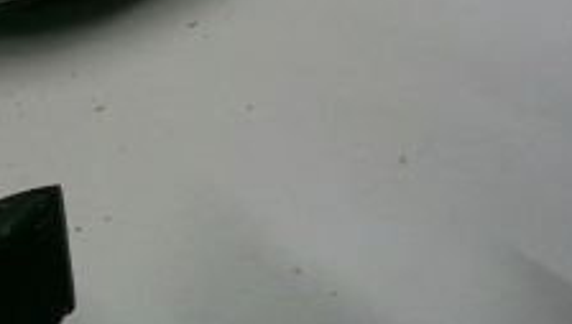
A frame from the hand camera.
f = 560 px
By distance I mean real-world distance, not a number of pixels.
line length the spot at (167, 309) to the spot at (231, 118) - 2.1 inches
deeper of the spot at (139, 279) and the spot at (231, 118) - the spot at (231, 118)
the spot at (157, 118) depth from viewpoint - 6.1 inches
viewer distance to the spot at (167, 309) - 4.8 inches
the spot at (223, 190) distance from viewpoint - 5.4 inches
